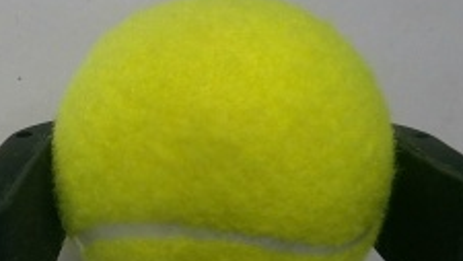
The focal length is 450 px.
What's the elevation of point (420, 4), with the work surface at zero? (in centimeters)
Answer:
0.0 centimetres
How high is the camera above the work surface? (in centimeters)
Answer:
12.0 centimetres
